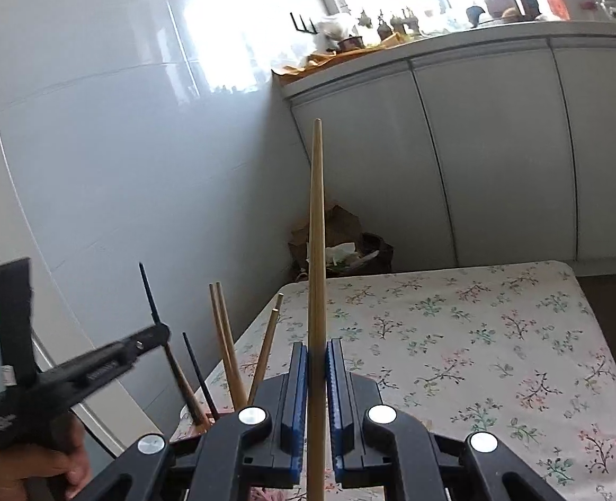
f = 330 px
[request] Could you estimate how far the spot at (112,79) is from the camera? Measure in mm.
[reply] Approximately 487 mm.
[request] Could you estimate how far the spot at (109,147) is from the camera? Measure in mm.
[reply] Approximately 493 mm.
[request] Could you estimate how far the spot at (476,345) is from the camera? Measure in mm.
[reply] Approximately 371 mm.
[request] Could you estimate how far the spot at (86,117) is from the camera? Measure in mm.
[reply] Approximately 450 mm.
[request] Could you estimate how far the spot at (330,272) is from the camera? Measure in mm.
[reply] Approximately 765 mm.
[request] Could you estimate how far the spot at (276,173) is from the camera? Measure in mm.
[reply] Approximately 896 mm.
